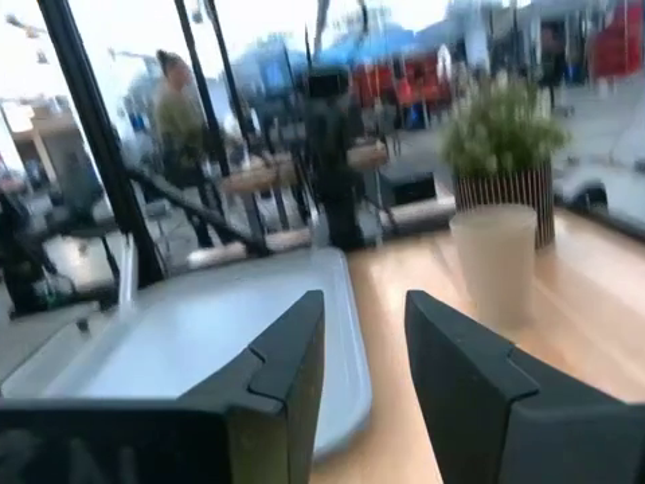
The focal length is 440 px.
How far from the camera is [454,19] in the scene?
3872 mm

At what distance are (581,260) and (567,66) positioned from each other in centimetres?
456.2

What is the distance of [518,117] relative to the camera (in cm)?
53.7

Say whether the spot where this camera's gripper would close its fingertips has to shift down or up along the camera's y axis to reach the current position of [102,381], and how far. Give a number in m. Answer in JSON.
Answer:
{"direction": "down", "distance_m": 0.146}

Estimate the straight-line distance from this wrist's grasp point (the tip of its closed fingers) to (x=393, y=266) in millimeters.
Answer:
556

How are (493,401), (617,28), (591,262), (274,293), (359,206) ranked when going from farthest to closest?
1. (617,28)
2. (359,206)
3. (274,293)
4. (591,262)
5. (493,401)

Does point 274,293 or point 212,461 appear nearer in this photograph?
point 212,461

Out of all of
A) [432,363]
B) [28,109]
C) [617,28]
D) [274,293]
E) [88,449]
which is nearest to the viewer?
[88,449]

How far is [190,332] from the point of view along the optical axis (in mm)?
591

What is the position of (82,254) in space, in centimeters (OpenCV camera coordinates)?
(-47.0, 2.5, 85.4)

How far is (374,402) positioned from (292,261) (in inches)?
14.82

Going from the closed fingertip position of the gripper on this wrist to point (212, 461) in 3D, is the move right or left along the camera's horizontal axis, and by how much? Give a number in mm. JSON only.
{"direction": "left", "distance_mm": 20}

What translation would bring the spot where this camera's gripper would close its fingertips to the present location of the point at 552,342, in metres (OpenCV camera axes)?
(0.204, 0.075, 0.294)

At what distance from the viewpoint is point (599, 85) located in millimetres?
4242

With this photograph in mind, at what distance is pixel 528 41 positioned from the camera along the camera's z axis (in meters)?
4.079

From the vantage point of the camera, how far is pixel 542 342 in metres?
0.407

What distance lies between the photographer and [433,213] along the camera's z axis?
2.615 feet

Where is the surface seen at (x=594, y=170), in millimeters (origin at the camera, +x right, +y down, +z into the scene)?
(2307, -609, 3652)

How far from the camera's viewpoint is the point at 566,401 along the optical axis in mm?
58

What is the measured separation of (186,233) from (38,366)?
314mm

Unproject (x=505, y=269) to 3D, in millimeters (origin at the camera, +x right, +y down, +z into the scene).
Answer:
(180, 27, 425)

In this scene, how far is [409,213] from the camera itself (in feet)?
2.696

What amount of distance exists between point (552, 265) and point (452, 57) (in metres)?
3.908

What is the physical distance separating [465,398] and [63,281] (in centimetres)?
89.3

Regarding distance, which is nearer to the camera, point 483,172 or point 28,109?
point 483,172

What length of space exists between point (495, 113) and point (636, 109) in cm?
469.4

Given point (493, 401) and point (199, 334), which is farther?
point (199, 334)
